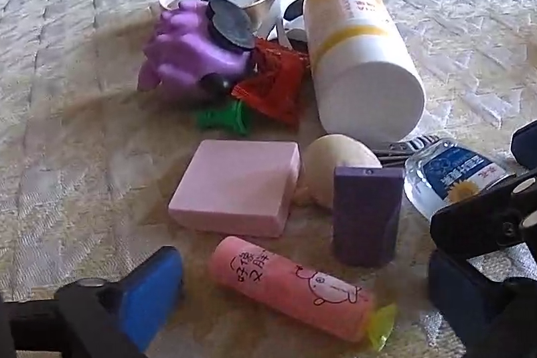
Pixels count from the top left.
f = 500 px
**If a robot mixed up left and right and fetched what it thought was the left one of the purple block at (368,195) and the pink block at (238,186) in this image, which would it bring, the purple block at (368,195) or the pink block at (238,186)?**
the purple block

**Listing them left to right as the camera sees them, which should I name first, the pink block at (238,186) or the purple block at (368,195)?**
the pink block

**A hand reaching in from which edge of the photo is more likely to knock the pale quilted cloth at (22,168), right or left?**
left

